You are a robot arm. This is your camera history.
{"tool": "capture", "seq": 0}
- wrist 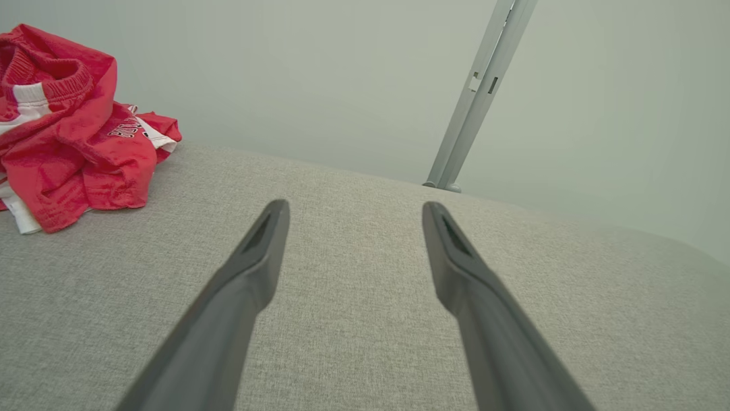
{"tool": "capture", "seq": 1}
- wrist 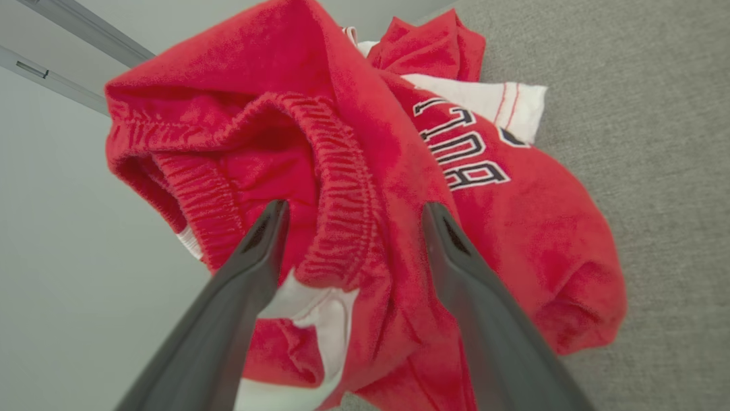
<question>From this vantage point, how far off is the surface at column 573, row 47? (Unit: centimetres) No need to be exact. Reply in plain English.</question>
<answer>Looking through the camera, the surface at column 573, row 47 is about 18 cm away.</answer>
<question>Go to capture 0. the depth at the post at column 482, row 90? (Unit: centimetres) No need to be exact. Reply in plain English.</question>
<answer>The range from the camera to the post at column 482, row 90 is 70 cm.</answer>
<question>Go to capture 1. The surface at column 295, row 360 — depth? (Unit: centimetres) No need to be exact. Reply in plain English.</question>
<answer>The picture puts the surface at column 295, row 360 at a depth of 10 cm.</answer>
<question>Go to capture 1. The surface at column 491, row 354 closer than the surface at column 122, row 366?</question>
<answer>Yes</answer>
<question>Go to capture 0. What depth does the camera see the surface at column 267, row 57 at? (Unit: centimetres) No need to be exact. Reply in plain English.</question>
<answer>The surface at column 267, row 57 lies at roughly 63 cm from the camera.</answer>
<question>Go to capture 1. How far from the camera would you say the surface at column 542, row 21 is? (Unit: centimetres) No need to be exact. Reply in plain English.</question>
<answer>From the lens, the surface at column 542, row 21 is about 19 cm away.</answer>
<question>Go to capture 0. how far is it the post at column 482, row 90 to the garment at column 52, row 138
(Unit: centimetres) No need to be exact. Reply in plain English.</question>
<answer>The distance separating the post at column 482, row 90 and the garment at column 52, row 138 is roughly 71 cm.</answer>
